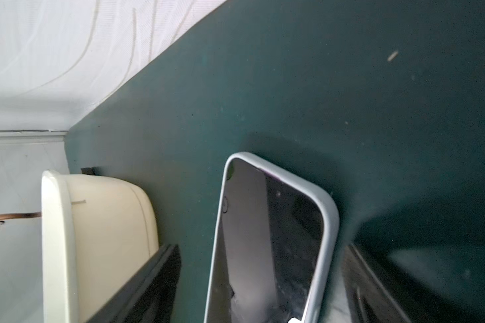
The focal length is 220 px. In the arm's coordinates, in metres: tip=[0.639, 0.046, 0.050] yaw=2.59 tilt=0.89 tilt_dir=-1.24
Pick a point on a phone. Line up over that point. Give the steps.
Phone: pixel (276, 220)
Going straight down, the gripper lands at: (289, 242)
Offset right in the picture ≈ -0.009 m
Offset up in the picture ≈ 0.009 m
Picture right, in the arm's axes = (cos(yaw), sin(yaw)) = (cos(2.59), sin(2.59)) = (-0.852, 0.524)
Picture up, in the arm's axes = (-sin(yaw), cos(yaw)) = (-0.524, -0.852)
Move = offset right × picture right + offset up × picture up = -0.009 × (-0.852, 0.524) + 0.009 × (-0.524, -0.852) = (0.003, -0.012) m
Target = tip + move = (0.639, 0.046) + (0.003, -0.012) = (0.642, 0.034) m
Length of the move = √(0.003² + (-0.012)²) = 0.012 m
Lined up to begin with (within 0.02 m)? 0.012 < 0.02, so yes
